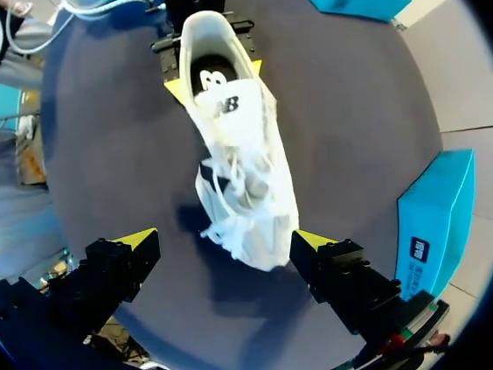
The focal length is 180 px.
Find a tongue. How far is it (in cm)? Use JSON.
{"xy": [233, 105], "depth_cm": 13.3}
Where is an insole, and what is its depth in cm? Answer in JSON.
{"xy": [210, 68], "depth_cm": 20.2}
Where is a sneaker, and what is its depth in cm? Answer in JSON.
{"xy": [243, 182], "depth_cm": 15.3}
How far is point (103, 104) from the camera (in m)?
0.242
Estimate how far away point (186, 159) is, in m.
0.242
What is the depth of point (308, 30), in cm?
24.1
